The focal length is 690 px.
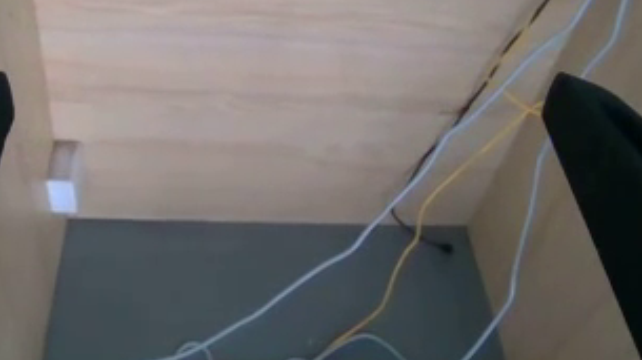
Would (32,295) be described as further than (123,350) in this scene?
No

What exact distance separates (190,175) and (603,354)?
688mm

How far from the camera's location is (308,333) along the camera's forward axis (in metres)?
1.246

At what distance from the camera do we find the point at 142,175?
3.919 feet

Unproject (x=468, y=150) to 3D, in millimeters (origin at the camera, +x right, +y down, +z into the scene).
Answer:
(256, -52, 1250)

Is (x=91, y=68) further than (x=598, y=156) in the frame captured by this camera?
Yes

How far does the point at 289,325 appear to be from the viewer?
1.247 m

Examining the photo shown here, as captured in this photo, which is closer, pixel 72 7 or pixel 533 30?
pixel 72 7

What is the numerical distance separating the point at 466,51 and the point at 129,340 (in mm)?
728

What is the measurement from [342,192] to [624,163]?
1205 mm

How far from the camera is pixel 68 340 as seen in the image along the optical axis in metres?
1.158

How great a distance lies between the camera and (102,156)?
114.0 centimetres

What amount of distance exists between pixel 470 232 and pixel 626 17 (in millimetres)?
555

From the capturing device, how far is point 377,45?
3.413 feet

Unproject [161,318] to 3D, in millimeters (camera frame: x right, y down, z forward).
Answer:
(-279, 244, 1211)

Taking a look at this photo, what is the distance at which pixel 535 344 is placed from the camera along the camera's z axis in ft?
3.965

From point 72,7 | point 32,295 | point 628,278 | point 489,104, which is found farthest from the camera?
point 489,104

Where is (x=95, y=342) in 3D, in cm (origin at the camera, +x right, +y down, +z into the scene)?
(-38.1, 27.7, 116.5)

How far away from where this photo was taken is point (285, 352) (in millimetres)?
1220

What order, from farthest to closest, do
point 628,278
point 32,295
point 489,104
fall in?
point 489,104 → point 32,295 → point 628,278

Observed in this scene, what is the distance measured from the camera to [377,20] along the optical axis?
100.4 centimetres

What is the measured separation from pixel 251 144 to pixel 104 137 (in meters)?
0.246

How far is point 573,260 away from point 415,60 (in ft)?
1.241
